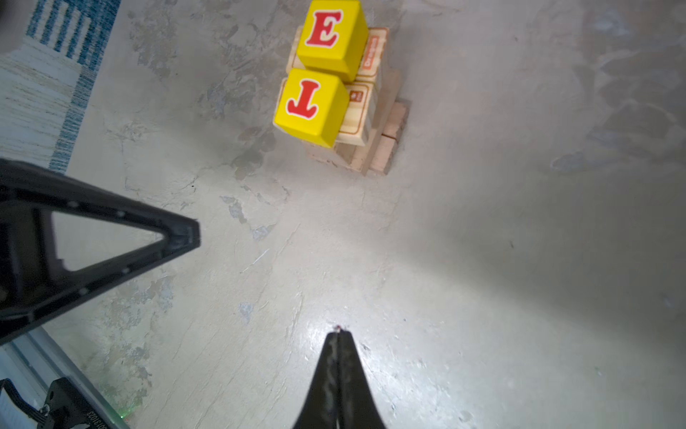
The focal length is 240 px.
[request] Estimate how far from the lens pixel x=580, y=371 is.
A) 8.6 centimeters B) 14.7 centimeters
[reply] B
[request] Estimate how far from the lens pixel x=534, y=282 is.
A) 15.8 centimeters B) 29.0 centimeters
[reply] A
[request] Estimate how far from the lens pixel x=237, y=363 is.
A) 22.8 centimeters B) 48.9 centimeters
[reply] A
[request] Estimate how far from the lens pixel x=282, y=73 is.
A) 24.3 centimeters B) 45.7 centimeters
[reply] A
[request] Estimate how far from the lens pixel x=435, y=407 is.
A) 17.0 centimeters B) 10.9 centimeters
[reply] A
